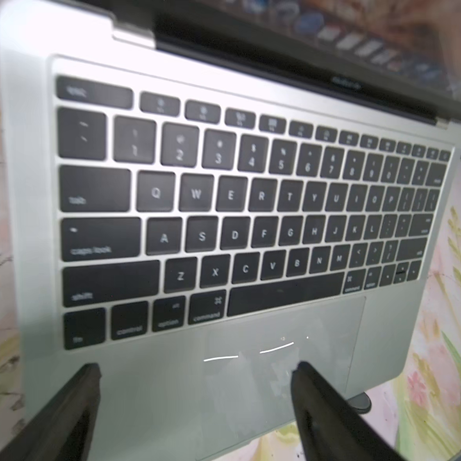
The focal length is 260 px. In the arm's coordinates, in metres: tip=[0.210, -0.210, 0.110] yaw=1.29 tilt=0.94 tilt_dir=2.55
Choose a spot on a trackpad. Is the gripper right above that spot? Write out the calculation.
Trackpad: at (257, 347)
Where the gripper would land: (162, 369)
Offset right in the image ≈ 0.061 m
Offset up in the image ≈ 0.009 m
Image right, in the arm's axes = (cos(yaw), sin(yaw)) = (cos(1.29), sin(1.29)) = (0.277, 0.961)
Image up, in the arm's axes = (-sin(yaw), cos(yaw)) = (-0.961, 0.277)
Move = offset right · image right + offset up · image up = 0.061 · (0.277, 0.961) + 0.009 · (-0.961, 0.277) = (0.008, 0.061) m
Goal = tip + move = (0.210, -0.210) + (0.008, 0.061) = (0.218, -0.149) m
Distance to move = √(0.008² + 0.061²) = 0.062 m
Lined up (within 0.02 m)? 0.062 ≥ 0.02, so no
